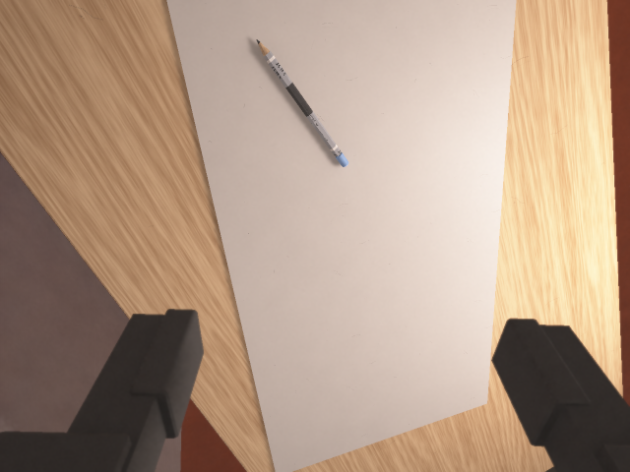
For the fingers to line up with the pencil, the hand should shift 2.0 centimetres left.
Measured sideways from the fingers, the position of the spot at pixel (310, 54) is 1.4 centimetres left.
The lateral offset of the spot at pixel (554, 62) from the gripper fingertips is 22.4 centimetres right.
